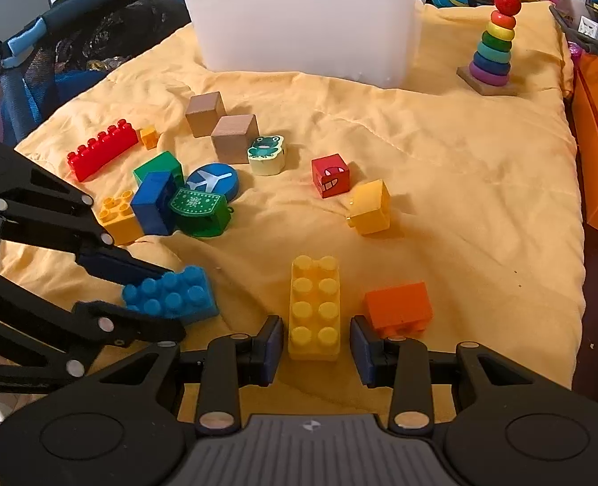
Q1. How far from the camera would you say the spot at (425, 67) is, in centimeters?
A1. 33.6 cm

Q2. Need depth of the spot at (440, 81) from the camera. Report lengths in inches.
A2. 12.3 in

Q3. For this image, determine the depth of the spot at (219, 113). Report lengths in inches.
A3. 10.6 in

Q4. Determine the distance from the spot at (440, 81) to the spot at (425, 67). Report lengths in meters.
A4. 0.039 m

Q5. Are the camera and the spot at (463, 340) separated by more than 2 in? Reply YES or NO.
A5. YES

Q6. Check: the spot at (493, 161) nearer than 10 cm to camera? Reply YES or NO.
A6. NO

